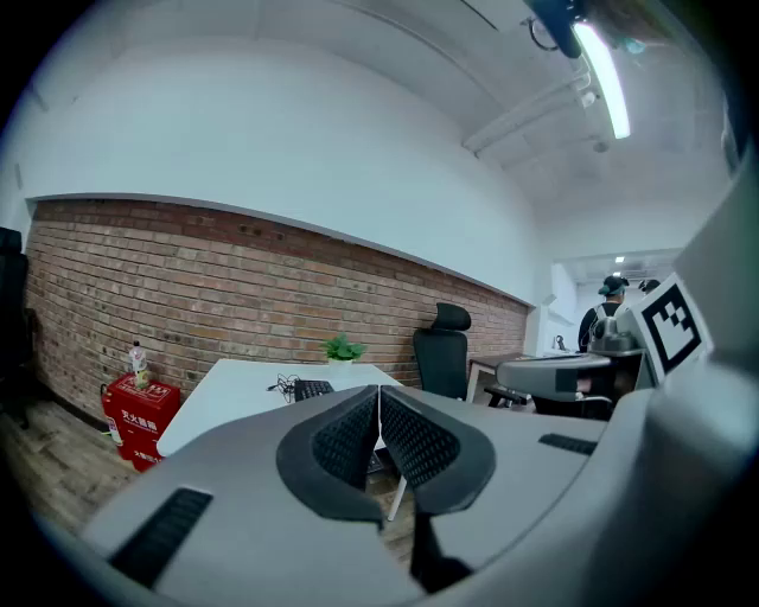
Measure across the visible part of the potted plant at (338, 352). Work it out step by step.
Actual size ≈ 14.0 cm
Edges: (327, 358), (356, 344)
Size in pixels = √((356 - 327)² + (358 - 344)²) = 32 px
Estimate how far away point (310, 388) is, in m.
0.573
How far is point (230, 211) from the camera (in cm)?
66.1
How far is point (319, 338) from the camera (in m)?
0.920
